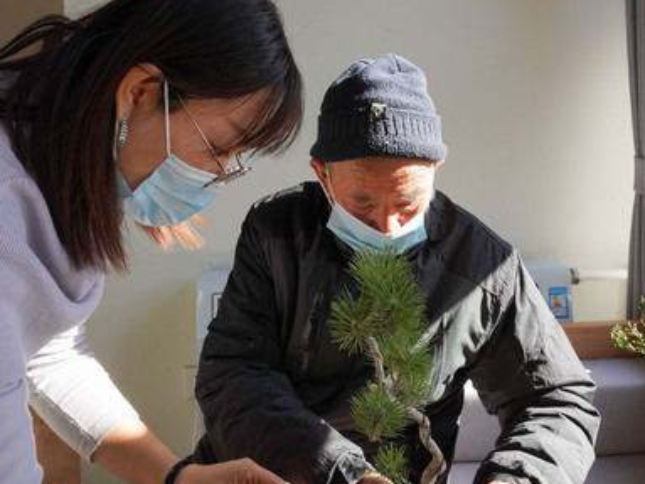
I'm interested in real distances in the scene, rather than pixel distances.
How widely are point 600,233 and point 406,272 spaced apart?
1974 millimetres

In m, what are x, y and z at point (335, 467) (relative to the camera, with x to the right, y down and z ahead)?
(0.02, 0.37, 1.28)

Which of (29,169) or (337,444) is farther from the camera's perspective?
(337,444)

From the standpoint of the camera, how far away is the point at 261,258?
1.63 m

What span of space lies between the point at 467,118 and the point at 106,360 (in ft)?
5.26

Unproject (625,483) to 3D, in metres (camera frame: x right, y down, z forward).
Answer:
(0.86, 0.69, 2.16)

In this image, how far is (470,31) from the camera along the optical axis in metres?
2.69

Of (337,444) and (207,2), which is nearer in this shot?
(207,2)

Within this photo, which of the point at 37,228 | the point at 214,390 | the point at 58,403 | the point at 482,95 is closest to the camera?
the point at 37,228

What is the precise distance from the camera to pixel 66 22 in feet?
3.20

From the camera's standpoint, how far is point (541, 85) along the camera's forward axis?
270 cm

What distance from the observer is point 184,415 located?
291cm

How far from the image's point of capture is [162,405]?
2.91m

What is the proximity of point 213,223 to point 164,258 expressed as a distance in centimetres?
22

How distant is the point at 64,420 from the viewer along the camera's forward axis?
51.9 inches

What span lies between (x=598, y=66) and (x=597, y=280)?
0.78 m

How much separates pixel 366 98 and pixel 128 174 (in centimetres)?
55

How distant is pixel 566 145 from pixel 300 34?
3.42ft

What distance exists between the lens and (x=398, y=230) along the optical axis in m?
1.45

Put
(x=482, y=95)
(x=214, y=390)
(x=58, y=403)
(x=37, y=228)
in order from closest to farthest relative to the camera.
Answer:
(x=37, y=228) < (x=58, y=403) < (x=214, y=390) < (x=482, y=95)

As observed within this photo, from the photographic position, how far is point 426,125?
4.71 feet

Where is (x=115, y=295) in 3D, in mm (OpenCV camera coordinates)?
(-762, 197, 2845)
